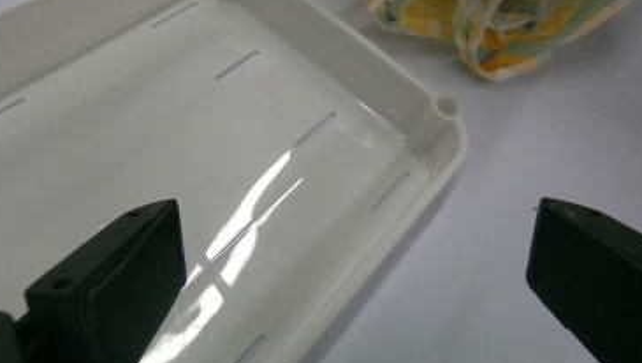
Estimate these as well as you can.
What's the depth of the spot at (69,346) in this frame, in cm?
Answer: 5.8
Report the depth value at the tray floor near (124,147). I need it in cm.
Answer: 19.8
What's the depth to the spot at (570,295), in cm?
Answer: 8.0
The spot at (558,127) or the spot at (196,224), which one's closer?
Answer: spot at (196,224)
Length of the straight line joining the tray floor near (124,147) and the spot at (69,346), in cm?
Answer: 15.9
